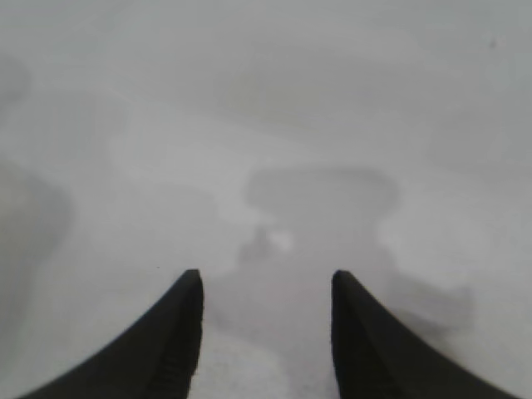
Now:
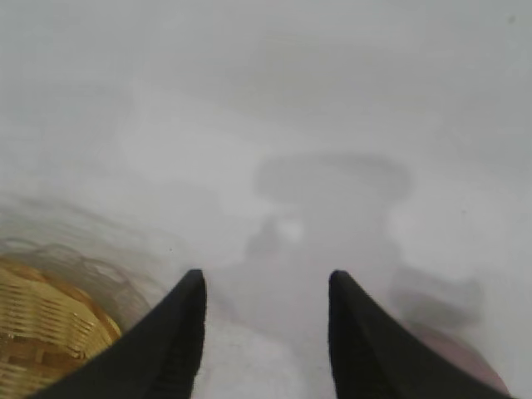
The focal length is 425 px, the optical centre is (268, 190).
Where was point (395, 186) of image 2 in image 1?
[386, 194]
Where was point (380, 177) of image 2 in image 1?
[371, 185]
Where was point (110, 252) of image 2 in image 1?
[99, 262]
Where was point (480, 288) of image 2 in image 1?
[472, 296]
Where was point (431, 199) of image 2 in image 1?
[422, 206]
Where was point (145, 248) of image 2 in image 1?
[135, 258]
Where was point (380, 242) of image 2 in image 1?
[372, 250]
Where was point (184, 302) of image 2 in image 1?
on the gripper
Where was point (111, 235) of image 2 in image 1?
[100, 245]
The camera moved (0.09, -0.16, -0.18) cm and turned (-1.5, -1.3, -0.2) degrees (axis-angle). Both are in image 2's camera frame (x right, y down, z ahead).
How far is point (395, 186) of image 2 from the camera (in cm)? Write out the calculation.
Same point in image 1: (386, 194)
Lens distortion: small
With the camera's turn undone = (386, 194) rotated by (1.5, 1.3, 0.2) degrees = (396, 183)
Parallax in y = 183 - 186 = -3 px, too small to triangulate
Depth ≈ 26.7 cm
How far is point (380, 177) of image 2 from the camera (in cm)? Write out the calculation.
Same point in image 1: (371, 185)
Lens distortion: small
With the camera's turn undone = (371, 185) rotated by (1.5, 1.3, 0.2) degrees = (381, 174)
Parallax in y = 174 - 177 = -3 px, too small to triangulate
Depth ≈ 26.9 cm
